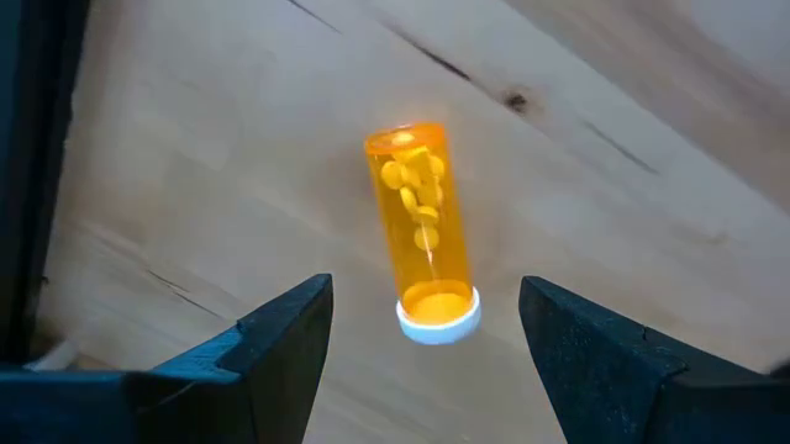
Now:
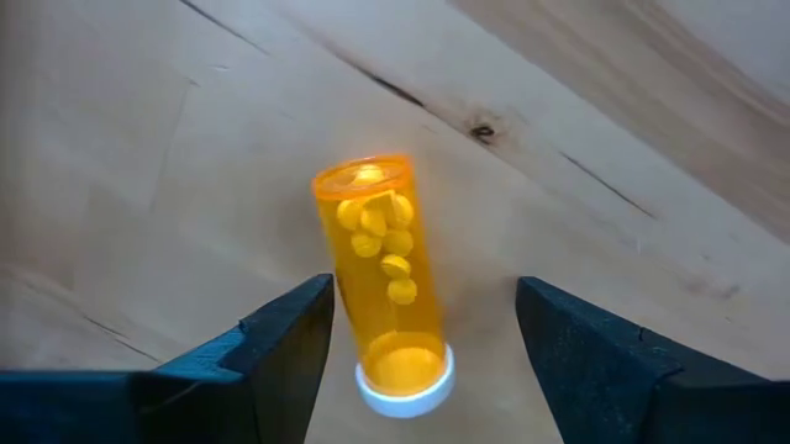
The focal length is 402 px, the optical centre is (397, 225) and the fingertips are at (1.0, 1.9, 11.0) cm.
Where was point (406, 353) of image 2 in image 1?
[438, 296]
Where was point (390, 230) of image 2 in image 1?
[423, 184]
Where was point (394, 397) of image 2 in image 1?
[427, 326]
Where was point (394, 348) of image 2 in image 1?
[427, 293]
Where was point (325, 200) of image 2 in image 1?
[372, 154]
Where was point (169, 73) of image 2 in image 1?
[252, 48]
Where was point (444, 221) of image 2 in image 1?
[479, 179]
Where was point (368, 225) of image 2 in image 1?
[406, 179]
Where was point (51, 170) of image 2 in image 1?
[138, 138]
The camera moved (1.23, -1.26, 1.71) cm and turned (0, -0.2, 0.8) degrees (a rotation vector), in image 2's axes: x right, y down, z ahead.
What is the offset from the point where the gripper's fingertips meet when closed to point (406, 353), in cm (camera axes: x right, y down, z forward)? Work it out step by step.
Same point in image 1: (438, 296)
Lens distortion: small
With the camera's turn undone = (438, 296) rotated by (0, 0.2, -0.8) degrees = (440, 295)
Disparity in y = 295 - 353 = -58 px
Pixels from centre = 295 - 225 = 70 px
Depth = (focal length × move down - pixels from centre × move ahead) / disparity = (402 × (-1.26) - 70 × 1.71) / (-58) = (-506.52 - 119.7) / (-58) = -626.22 / (-58) = 10.8 cm
Right of the camera = (x - centre x) × depth / focal length = (406 - 397) × 10.8 / 402 = 0.2 cm
Down from the camera = (y - centre y) × depth / focal length = (353 - 225) × 10.8 / 402 = 3.4 cm
From the fingertips = (right, down, depth) - fingertips = (0.2, 3.4, 10.8) - (1.0, 1.9, 11.0) = (-0.8, 1.5, -0.2) cm
Between the fingers? maybe
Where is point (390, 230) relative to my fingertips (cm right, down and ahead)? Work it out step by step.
Same point in image 1: (423, 184)
Lens distortion: small
With the camera's turn undone = (423, 184) rotated by (0, 0.2, -0.8) degrees = (424, 184)
Disparity in y = 184 - 230 = -46 px
Pixels from centre = 184 - 225 = -41 px
Depth = (focal length × move down - pixels from centre × move ahead) / disparity = (402 × (-1.26) - (-41) × 1.71) / (-46) = (-506.52 - (-70.11)) / (-46) = -436.41 / (-46) = 9.5 cm
Right of the camera = (x - centre x) × depth / focal length = (390 - 397) × 9.5 / 402 = -0.2 cm
Down from the camera = (y - centre y) × depth / focal length = (230 - 225) × 9.5 / 402 = 0.1 cm
From the fingertips = (right, down, depth) - fingertips = (-0.2, 0.1, 9.5) - (1.0, 1.9, 11.0) = (-1.2, -1.8, -1.5) cm
Between the fingers? no
